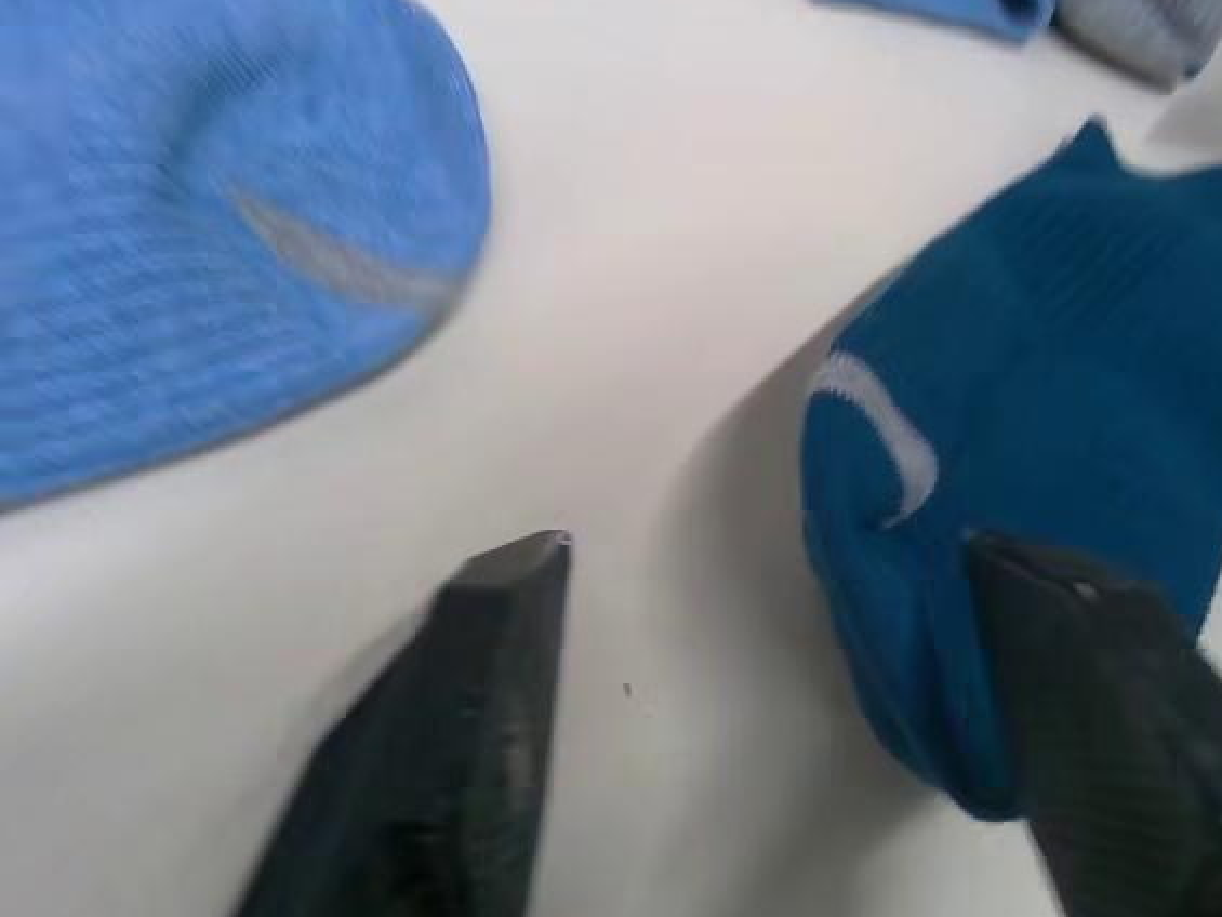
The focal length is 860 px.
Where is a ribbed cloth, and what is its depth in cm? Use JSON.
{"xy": [1084, 377], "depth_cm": 14.9}
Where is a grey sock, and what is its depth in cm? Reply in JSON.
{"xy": [1156, 16], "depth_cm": 26.1}
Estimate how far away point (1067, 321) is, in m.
0.153
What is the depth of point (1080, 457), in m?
0.139
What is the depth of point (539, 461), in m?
0.120
